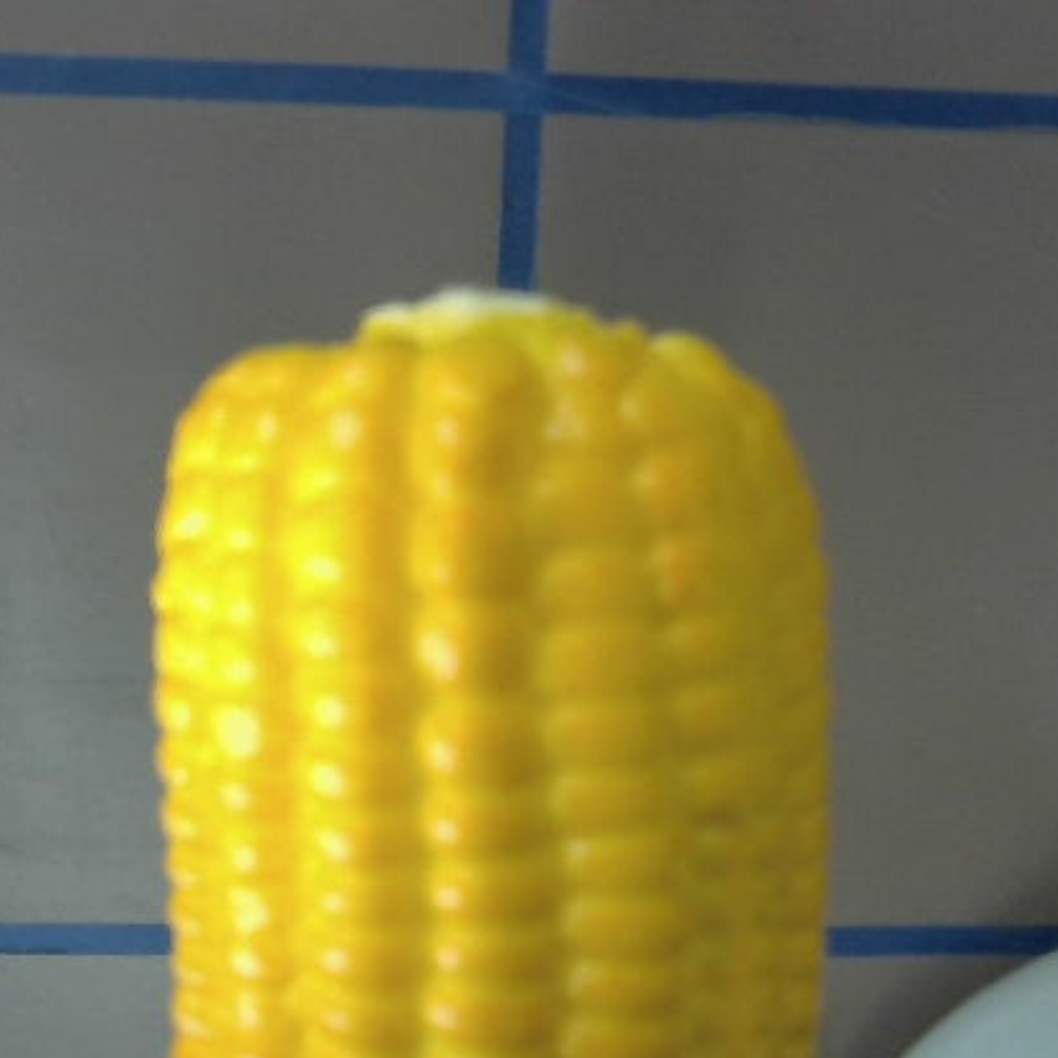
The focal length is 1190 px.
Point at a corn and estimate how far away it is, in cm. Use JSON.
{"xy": [495, 696], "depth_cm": 8.6}
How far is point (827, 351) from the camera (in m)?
0.318
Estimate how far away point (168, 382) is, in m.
0.311
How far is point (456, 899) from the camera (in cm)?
8.8
